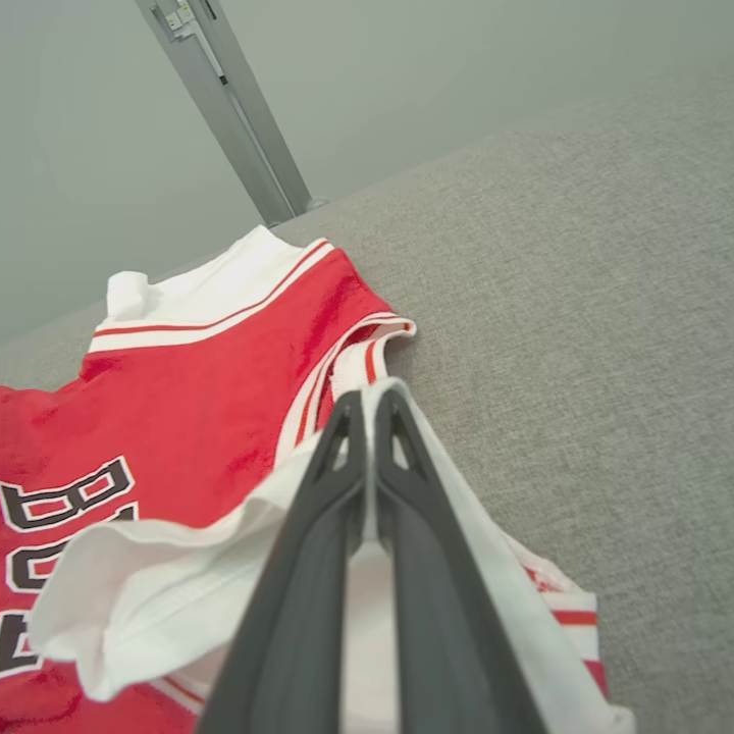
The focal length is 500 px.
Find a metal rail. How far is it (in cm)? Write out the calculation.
Position in the image: (225, 102)
Edge pixels: (202, 117), (258, 84)
Apparent size = √((258 - 202)² + (117 - 84)²) = 65 px
Actual size ≈ 7.3 cm
Depth = focal length · actual size / apparent size = 500 · 7.3 / 65 = 56.2 cm
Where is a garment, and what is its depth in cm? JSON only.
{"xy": [189, 409], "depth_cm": 24.5}
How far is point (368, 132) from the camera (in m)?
0.590
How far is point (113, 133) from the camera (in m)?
0.561
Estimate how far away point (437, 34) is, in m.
0.517
